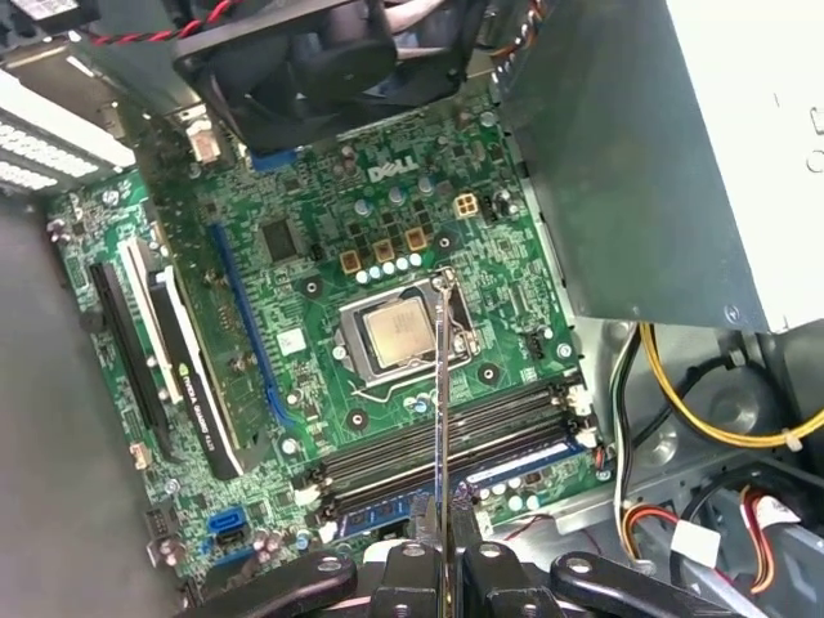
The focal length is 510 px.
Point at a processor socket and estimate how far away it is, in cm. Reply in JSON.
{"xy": [388, 328], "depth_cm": 27.0}
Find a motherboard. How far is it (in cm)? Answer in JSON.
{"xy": [259, 303], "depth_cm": 27.3}
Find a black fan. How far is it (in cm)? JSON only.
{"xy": [307, 71], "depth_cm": 16.6}
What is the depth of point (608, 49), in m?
0.170
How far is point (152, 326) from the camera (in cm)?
25.6
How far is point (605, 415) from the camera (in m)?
0.288
